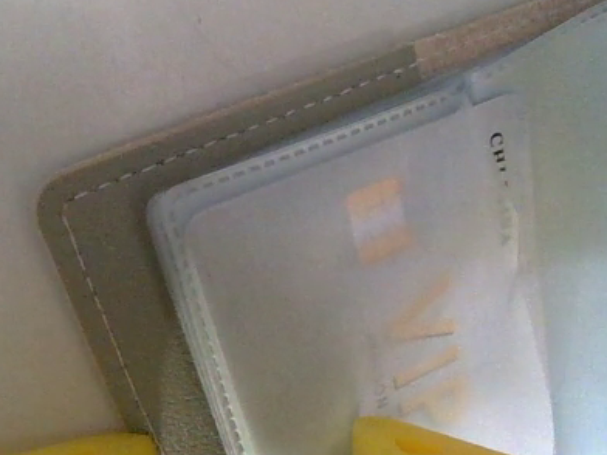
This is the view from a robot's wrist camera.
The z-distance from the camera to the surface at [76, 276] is 0.071 meters.
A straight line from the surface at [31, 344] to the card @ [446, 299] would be 0.060 meters long.
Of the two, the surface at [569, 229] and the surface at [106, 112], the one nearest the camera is the surface at [106, 112].
